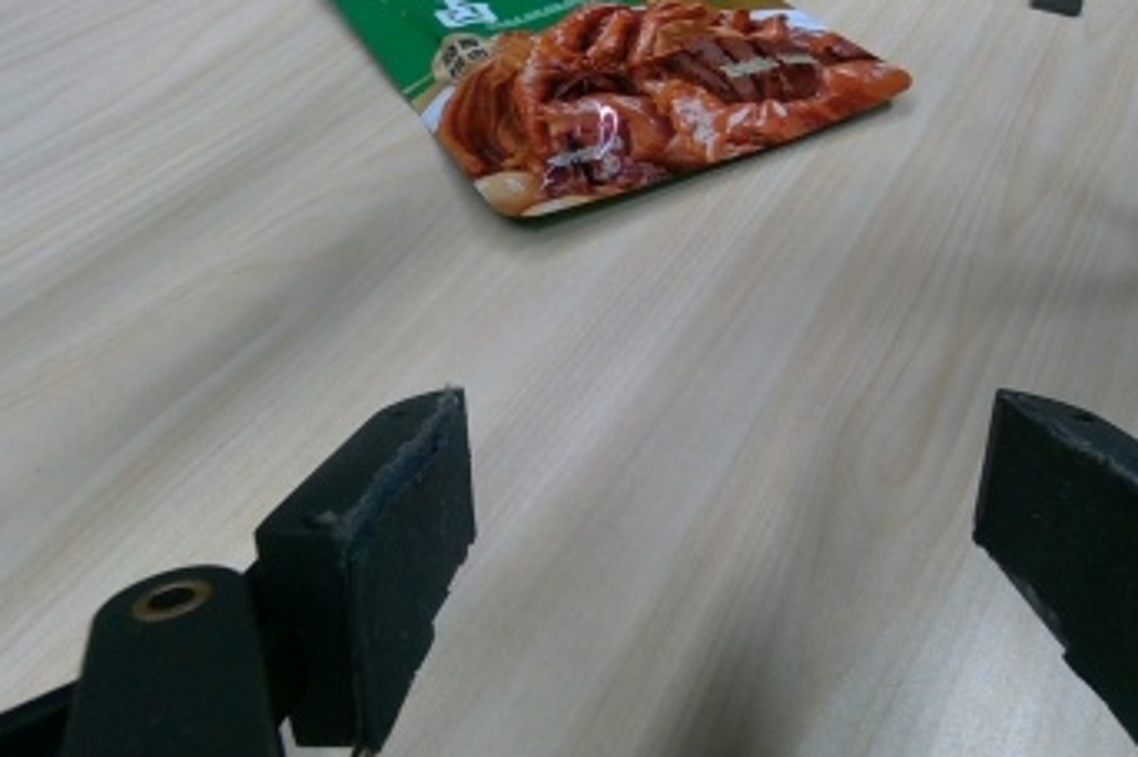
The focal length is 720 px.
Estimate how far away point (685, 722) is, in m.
0.14
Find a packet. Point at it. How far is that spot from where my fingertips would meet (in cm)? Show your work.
Where the fingertips would meet: pixel (725, 436), depth ≈ 11.4 cm
Packet: pixel (588, 94), depth ≈ 23.7 cm
Forward = object depth - fingertip depth = 23.7 - 11.4 = 12.3 cm
Right of the fingertips ≈ -3.4 cm
Down from the fingertips ≈ -10.4 cm
Straight-line distance = sqrt(forward^2 + right^2 + down^2) = sqrt(12.3^2 + (-3.4)^2 + (-10.4)^2) = 16.5 cm
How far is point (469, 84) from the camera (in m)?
0.24
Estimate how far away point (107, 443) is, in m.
0.17
